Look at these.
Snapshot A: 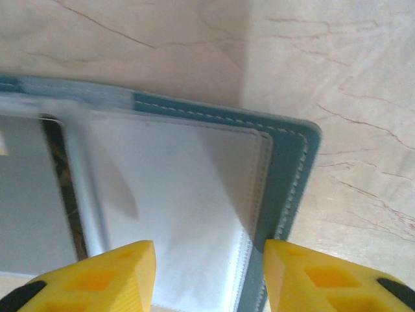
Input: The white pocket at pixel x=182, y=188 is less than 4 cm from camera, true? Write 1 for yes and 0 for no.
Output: 0
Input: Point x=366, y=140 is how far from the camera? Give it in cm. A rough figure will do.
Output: about 9 cm
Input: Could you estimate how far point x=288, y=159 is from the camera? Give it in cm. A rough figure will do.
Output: about 9 cm
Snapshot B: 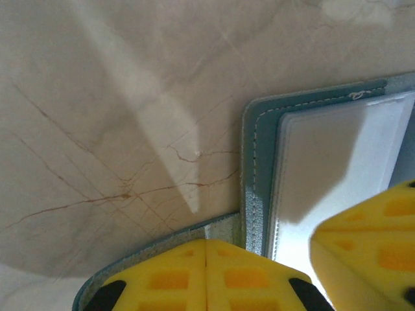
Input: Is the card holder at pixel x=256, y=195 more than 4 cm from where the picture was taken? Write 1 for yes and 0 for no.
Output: 1
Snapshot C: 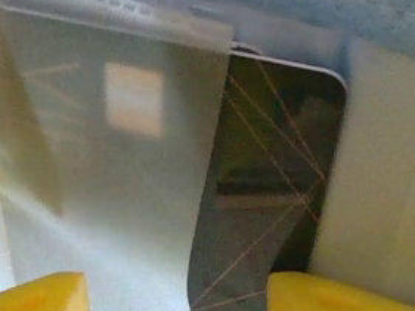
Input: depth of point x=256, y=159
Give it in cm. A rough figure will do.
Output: about 8 cm
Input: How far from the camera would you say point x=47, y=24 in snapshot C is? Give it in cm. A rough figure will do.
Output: about 8 cm
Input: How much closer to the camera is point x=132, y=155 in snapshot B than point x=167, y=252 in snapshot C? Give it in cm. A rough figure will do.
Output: 3 cm
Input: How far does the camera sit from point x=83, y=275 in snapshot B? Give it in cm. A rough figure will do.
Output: about 8 cm
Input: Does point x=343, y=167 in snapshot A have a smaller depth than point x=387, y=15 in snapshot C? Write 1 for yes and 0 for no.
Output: 0
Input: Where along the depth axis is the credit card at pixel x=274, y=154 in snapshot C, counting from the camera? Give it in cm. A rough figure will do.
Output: about 8 cm
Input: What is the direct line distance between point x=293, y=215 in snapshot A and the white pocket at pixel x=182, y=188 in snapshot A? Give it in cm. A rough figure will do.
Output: about 5 cm
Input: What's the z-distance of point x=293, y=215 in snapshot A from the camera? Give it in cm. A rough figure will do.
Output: about 10 cm
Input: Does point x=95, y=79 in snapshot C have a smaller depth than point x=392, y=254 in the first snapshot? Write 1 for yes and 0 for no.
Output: 1
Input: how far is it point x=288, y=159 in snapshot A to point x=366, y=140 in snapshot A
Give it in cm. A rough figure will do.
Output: about 3 cm
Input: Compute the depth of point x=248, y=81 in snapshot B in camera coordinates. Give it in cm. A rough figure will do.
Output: about 7 cm
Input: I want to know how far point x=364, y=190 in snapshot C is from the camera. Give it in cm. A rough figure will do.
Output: about 8 cm
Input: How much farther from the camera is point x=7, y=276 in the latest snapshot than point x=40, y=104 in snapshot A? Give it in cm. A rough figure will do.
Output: 4 cm
